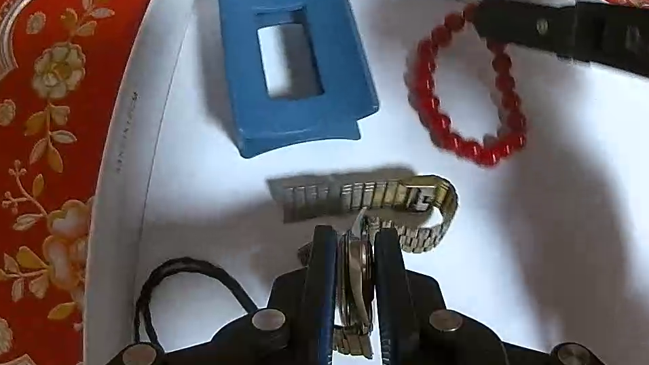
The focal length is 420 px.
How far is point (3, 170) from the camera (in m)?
0.126
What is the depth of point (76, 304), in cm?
12.0
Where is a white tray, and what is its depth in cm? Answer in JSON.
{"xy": [582, 239], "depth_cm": 17.9}
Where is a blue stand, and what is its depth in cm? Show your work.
Position in the image: (318, 3)
Opposite edges: (225, 70), (363, 49)
Size in pixels = sqrt((363 - 225)**2 + (70 - 49)**2) = 140 px
Actual size ~ 4.7 cm
Depth = focal length * actual size / size in pixels = 420 * 4.7 / 140 = 14.1 cm
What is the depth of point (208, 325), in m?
0.129
